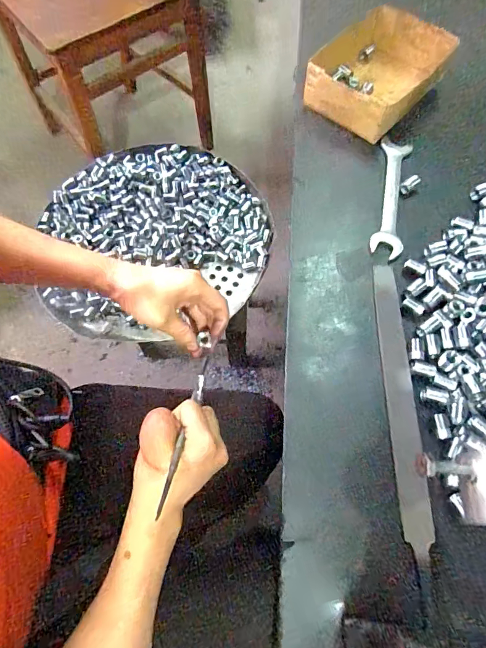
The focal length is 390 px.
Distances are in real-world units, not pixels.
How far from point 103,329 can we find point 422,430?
17.89 inches

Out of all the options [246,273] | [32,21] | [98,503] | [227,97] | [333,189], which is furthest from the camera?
[227,97]

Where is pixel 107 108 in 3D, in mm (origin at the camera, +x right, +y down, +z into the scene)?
(-483, -767, 1397)

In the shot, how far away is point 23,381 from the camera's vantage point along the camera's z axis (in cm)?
42.7

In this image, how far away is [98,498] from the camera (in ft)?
1.360

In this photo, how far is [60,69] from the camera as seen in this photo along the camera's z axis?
106.0 centimetres

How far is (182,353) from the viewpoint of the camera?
39.14 inches

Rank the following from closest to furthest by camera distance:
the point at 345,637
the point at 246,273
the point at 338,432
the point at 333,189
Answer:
the point at 345,637 → the point at 338,432 → the point at 333,189 → the point at 246,273

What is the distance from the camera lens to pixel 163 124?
4.773 ft

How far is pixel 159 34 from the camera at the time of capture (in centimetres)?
90.0

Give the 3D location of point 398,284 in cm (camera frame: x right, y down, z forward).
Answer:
(15.7, -4.0, 39.5)

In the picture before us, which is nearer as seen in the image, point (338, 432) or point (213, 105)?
point (338, 432)

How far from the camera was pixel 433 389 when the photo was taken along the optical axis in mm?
346

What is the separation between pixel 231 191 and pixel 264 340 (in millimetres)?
423

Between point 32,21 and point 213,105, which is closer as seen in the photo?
point 32,21

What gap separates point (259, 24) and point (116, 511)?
1787 mm

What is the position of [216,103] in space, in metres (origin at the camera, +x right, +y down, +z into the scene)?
(-0.103, -0.867, 1.546)

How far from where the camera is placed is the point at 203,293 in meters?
0.384

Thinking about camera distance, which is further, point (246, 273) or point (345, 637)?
point (246, 273)

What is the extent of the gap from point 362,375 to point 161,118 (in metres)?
1.403

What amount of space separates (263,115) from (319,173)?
1170 millimetres

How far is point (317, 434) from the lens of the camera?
347mm

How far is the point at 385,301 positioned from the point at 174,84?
1.281m
